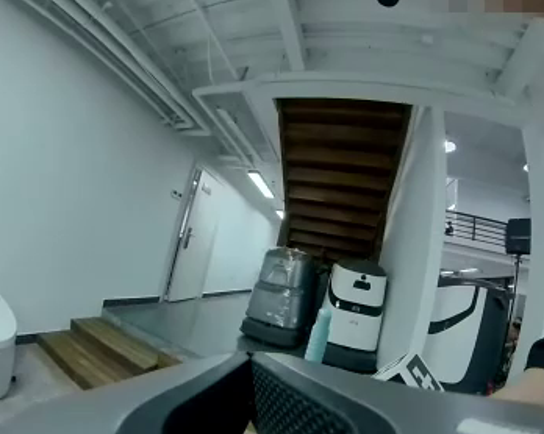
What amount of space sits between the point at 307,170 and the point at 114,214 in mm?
2148

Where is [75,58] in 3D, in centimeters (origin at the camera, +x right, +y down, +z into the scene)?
(-156.1, -136.5, 137.2)

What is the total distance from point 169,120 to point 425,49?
99.74 inches

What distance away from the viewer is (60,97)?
1339mm

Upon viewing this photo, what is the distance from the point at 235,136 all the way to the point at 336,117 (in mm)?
1246

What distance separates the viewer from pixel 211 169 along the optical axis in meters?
3.620

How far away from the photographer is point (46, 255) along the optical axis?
4.518 ft

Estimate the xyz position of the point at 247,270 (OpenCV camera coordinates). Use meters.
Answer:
(-0.583, 1.317, 5.601)

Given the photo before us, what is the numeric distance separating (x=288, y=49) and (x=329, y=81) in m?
0.404

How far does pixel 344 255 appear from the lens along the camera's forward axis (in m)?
3.272

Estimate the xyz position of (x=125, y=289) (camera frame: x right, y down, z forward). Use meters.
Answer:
(-1.627, 0.797, 2.247)

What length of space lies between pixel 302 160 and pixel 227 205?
2.110m

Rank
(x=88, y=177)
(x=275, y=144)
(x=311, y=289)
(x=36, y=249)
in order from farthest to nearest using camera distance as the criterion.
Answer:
(x=275, y=144)
(x=311, y=289)
(x=88, y=177)
(x=36, y=249)

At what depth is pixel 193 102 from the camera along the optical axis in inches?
90.38

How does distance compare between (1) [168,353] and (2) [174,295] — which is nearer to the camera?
(1) [168,353]

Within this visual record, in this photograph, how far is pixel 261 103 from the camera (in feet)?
7.087

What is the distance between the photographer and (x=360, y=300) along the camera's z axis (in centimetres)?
205.2

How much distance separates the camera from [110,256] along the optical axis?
2.018m

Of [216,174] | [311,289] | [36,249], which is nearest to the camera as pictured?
[36,249]

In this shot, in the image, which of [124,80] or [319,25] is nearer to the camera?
[319,25]

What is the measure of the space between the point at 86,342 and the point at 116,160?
1.719m

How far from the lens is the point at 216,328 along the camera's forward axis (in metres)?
2.440

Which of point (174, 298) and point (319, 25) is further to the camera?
point (174, 298)
